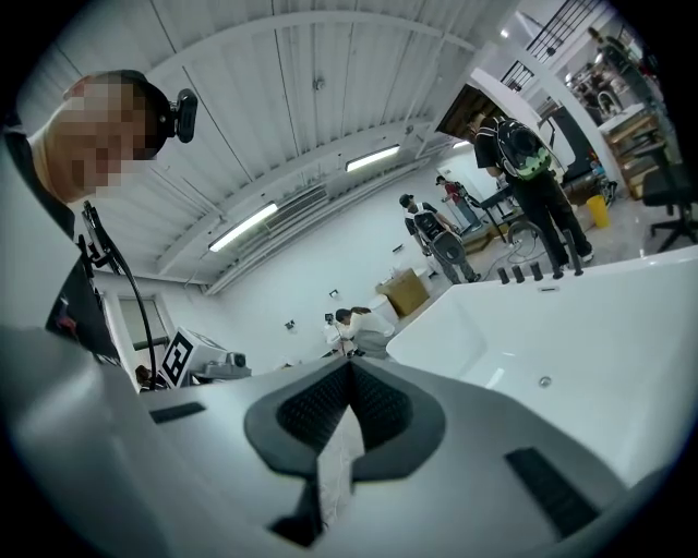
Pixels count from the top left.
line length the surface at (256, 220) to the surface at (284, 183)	2.1 ft
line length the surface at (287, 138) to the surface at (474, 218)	11.4 ft
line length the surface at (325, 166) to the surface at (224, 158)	4.7 ft
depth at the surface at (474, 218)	9.1 ft
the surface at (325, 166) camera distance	7.2 ft
